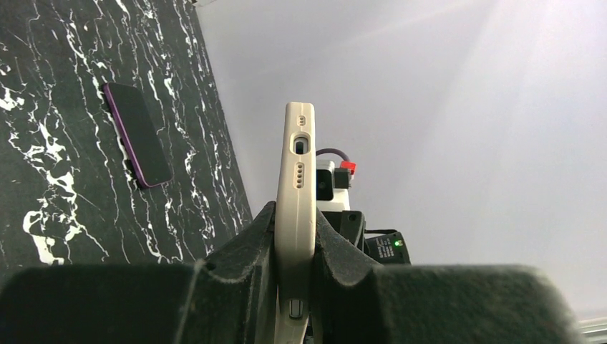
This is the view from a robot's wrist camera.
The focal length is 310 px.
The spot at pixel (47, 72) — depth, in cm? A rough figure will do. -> 32
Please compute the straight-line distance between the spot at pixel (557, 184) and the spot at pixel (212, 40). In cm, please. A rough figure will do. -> 91
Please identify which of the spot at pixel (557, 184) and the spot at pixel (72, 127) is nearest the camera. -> spot at pixel (72, 127)
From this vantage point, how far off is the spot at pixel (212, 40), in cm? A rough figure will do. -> 84
